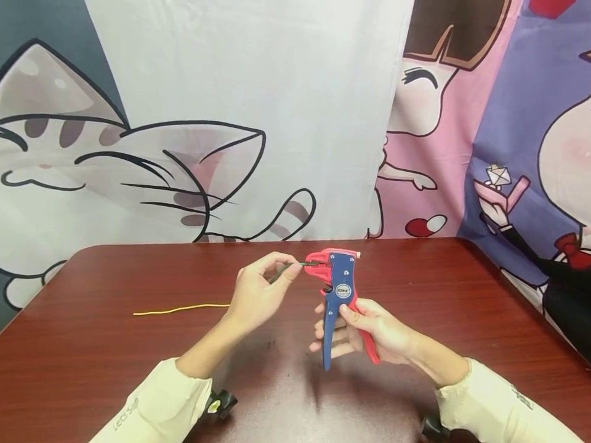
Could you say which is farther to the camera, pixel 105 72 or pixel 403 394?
pixel 105 72

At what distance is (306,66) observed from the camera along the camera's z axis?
0.504 m

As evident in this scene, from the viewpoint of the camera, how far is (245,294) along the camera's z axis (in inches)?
14.47

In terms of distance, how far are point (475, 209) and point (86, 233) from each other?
91.7 cm

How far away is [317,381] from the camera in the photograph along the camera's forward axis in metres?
0.443

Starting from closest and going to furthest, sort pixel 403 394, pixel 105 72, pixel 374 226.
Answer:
pixel 403 394 → pixel 105 72 → pixel 374 226

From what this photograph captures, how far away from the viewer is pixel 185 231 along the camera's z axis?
72.1cm

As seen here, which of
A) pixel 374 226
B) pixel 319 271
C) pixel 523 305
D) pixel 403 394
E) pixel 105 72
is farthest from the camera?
pixel 374 226

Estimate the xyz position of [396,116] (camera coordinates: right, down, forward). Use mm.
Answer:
(206, -237, 567)

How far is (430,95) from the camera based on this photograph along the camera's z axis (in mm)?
557

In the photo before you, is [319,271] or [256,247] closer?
[319,271]

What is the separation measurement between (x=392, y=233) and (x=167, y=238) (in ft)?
1.884

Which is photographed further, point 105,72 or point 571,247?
point 105,72

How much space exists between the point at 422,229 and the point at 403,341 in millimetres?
501

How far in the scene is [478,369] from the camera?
32.6cm

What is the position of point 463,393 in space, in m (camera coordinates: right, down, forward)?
(0.196, 0.222, 0.316)

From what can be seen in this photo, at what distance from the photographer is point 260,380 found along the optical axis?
1.461 feet

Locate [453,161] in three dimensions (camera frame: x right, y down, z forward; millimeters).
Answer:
(371, -156, 645)

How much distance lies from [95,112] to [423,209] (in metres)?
0.733

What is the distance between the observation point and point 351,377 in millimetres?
450

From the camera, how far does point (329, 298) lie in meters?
0.373

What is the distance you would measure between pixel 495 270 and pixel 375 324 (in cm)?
50.4

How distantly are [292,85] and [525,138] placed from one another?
0.457 metres
